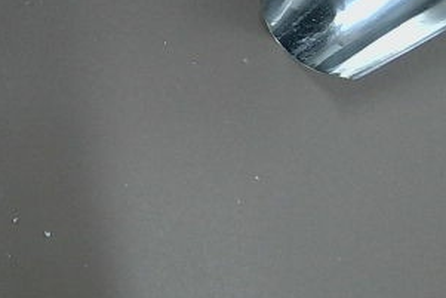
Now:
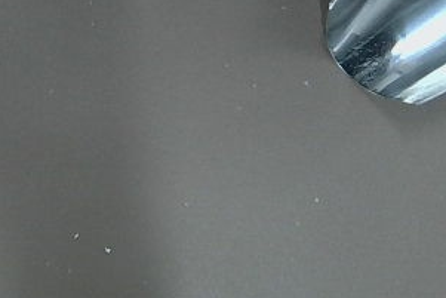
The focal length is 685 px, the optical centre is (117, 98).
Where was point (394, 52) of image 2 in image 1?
[333, 26]
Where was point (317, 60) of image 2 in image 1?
[256, 36]
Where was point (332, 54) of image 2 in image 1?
[270, 29]
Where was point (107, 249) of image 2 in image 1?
[47, 233]
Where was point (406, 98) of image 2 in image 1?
[344, 73]
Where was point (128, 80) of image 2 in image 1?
[65, 59]
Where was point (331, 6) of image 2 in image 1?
out of view
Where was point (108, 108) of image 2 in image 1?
[46, 89]
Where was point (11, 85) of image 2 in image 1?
out of view
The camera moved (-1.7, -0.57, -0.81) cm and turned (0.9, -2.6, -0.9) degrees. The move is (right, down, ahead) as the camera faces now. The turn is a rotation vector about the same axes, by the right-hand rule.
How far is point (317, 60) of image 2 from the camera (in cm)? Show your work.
In image 1: (256, 36)
Lens distortion: small
Corrected for the turn = (256, 36) rotated by (-0.9, 2.6, 0.9) degrees = (289, 49)
Disparity in x = 289 - 317 = -28 px
Pixels from centre = 289 - 117 = 172 px
Depth = (focal length * move right - pixels from centre * move ahead) / disparity = (685 * (-1.7) - 172 * (-0.81)) / (-28) = (-1164.5 - (-139.32)) / (-28) = -1025.18 / (-28) = 36.6 cm
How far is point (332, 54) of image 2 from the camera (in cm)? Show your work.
In image 1: (270, 29)
Lens distortion: small
Corrected for the turn = (270, 29) rotated by (-0.9, 2.6, 0.9) degrees = (304, 42)
Disparity in x = 304 - 332 = -28 px
Pixels from centre = 304 - 117 = 187 px
Depth = (focal length * move right - pixels from centre * move ahead) / disparity = (685 * (-1.7) - 187 * (-0.81)) / (-28) = (-1164.5 - (-151.47)) / (-28) = -1013.03 / (-28) = 36.2 cm
